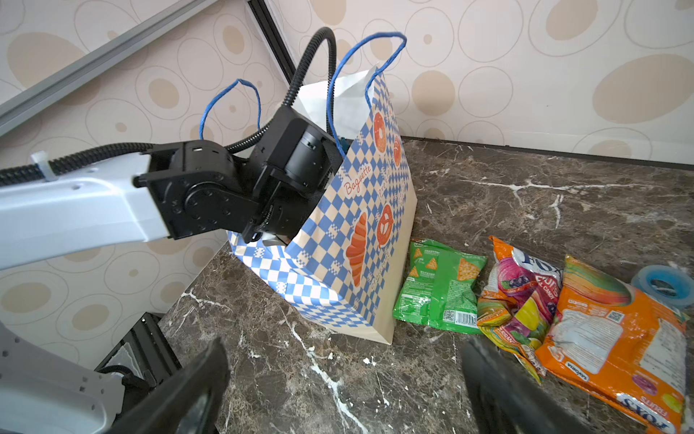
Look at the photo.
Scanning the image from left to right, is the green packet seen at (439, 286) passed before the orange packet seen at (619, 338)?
yes
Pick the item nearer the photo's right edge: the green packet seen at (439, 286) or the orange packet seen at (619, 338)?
the orange packet
